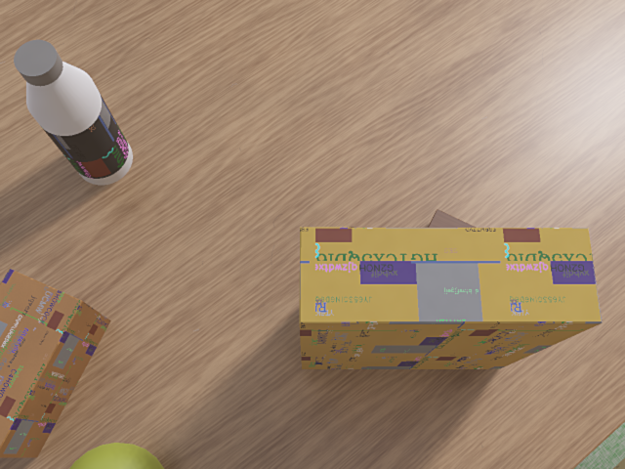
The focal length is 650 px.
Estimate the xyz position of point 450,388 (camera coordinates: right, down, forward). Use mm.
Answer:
(117, 130, 551)

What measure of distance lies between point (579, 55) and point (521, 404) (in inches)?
13.96

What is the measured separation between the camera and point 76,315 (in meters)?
0.49

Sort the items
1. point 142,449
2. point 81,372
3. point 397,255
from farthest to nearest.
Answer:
point 81,372 > point 142,449 > point 397,255

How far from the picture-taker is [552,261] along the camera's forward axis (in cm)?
37.4

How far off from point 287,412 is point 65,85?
1.021 feet

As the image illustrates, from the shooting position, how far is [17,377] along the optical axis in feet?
1.56

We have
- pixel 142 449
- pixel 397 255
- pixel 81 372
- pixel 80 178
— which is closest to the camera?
pixel 397 255

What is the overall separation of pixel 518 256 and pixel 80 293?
0.38 m

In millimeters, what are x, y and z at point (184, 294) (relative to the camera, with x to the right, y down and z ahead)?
(-113, 53, 575)

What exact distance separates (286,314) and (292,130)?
18.0 centimetres

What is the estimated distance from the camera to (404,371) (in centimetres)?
55.5

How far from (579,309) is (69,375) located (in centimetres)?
38.9

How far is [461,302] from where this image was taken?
1.201ft

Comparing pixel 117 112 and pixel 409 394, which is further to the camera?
pixel 117 112

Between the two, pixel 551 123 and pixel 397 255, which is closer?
pixel 397 255

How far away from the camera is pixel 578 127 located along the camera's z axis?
632mm

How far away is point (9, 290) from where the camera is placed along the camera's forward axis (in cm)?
49.6

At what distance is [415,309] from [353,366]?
0.19 metres

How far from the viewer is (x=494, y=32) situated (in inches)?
26.22

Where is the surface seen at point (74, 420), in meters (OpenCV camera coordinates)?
(-0.197, 0.154, 0.540)

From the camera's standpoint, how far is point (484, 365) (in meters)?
0.54

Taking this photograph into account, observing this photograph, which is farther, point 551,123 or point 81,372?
point 551,123
